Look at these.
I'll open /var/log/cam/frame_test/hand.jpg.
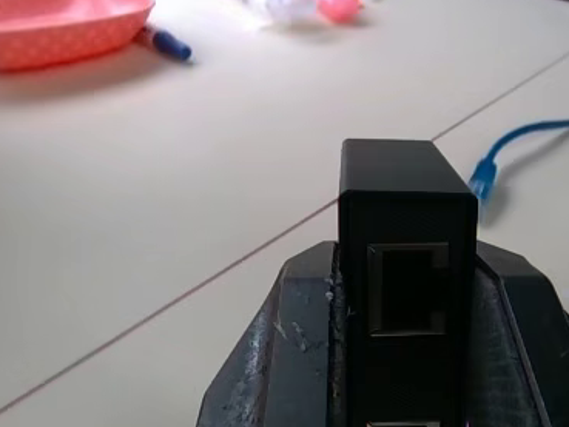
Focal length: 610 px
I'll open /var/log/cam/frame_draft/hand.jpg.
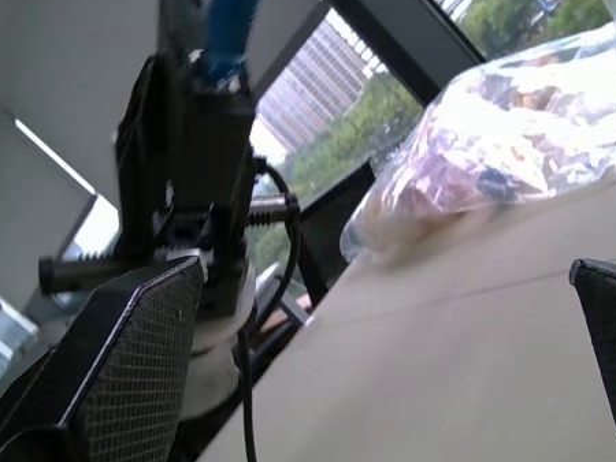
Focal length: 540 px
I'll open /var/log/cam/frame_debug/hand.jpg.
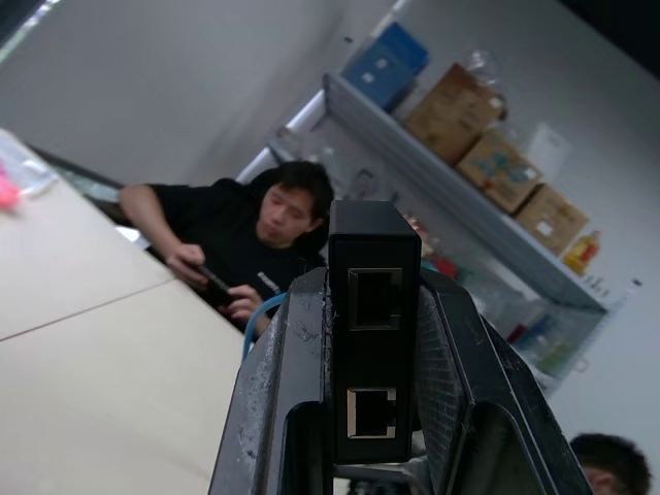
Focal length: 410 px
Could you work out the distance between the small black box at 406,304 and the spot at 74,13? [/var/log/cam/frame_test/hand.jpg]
521mm.
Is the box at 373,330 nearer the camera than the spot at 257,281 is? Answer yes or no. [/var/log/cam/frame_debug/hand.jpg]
Yes.
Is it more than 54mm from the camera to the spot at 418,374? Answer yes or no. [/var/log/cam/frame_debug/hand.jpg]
Yes.
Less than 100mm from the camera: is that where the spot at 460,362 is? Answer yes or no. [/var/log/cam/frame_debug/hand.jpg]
Yes.
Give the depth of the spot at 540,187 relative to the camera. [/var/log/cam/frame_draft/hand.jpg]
431mm.
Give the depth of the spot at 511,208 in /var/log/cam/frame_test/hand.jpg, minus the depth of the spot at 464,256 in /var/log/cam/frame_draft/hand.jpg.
-189mm.
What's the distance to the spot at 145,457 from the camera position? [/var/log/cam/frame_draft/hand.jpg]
72mm.
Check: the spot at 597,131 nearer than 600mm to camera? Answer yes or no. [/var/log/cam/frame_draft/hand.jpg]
Yes.
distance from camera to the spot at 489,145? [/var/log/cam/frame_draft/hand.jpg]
495mm.
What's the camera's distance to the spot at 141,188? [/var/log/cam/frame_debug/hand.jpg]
1079mm.
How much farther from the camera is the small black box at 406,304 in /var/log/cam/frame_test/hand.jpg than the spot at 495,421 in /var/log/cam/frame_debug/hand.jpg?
23mm.
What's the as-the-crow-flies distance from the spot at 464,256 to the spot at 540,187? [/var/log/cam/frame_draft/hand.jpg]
88mm.
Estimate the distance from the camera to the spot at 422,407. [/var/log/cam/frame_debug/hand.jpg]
85mm.
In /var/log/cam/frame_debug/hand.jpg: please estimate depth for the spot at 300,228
1152mm.
